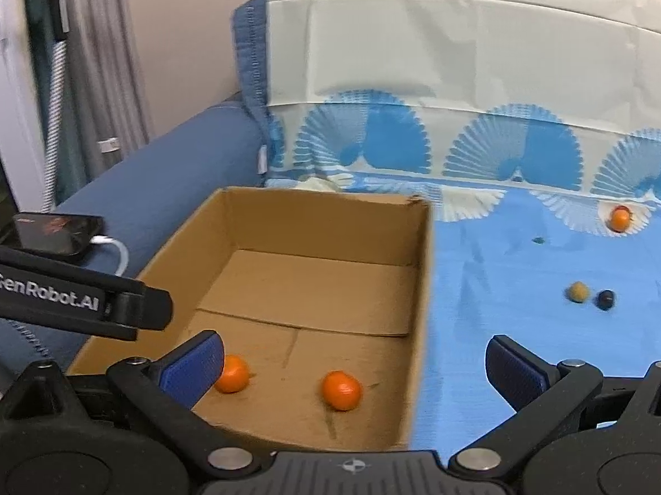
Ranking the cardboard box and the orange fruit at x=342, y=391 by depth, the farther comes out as the cardboard box.
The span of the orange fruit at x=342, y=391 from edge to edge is 39 mm.
